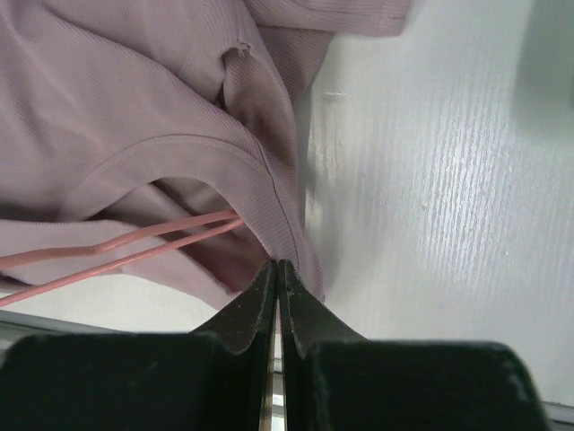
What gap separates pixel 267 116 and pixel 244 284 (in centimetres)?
9.9

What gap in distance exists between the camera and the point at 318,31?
0.180 metres

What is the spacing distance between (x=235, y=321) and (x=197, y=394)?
0.054 meters

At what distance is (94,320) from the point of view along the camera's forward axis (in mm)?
281

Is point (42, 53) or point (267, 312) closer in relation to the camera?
point (267, 312)

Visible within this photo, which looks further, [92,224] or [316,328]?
[92,224]

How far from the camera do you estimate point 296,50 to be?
0.603 feet

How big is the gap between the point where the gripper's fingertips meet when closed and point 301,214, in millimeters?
71

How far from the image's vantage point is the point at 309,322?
0.273 ft

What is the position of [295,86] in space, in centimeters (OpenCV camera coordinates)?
(0.5, -7.2, 19.1)

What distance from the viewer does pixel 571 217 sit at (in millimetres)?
181

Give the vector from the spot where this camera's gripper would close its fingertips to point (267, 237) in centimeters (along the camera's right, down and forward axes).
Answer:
(-0.5, -1.1, 1.2)

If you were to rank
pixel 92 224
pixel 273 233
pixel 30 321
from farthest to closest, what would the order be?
pixel 30 321 → pixel 92 224 → pixel 273 233

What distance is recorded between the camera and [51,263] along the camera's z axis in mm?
231

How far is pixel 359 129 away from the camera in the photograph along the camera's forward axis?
19.5 centimetres

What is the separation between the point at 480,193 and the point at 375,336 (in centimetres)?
10.7

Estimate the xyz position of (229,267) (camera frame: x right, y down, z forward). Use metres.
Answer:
(-0.036, 0.030, 0.218)

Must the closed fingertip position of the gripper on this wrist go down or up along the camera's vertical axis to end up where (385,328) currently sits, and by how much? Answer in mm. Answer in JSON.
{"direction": "down", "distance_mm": 49}

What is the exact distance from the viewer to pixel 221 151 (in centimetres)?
18.6

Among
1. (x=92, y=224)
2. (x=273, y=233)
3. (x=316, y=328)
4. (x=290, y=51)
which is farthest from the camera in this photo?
(x=92, y=224)

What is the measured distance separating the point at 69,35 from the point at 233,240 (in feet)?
0.461

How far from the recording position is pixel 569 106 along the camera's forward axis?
0.553 ft

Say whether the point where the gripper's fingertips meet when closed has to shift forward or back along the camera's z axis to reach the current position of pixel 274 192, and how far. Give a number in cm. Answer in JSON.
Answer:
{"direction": "forward", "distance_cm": 2.4}

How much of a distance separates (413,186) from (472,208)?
3.4 cm

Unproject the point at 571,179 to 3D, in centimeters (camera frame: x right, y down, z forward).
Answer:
(14.5, -2.0, 17.6)

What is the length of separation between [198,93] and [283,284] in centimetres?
12.8

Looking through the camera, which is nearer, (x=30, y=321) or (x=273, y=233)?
(x=273, y=233)
